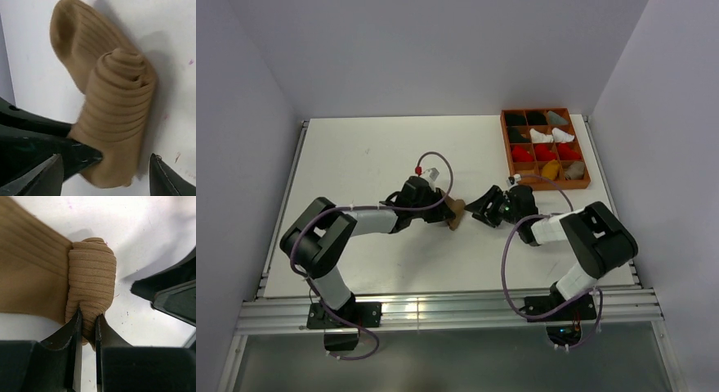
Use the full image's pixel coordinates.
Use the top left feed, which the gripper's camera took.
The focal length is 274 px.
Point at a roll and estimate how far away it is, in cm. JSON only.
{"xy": [120, 113], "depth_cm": 17.4}
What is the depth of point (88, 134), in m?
0.19
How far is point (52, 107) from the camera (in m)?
0.41
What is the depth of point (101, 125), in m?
0.18
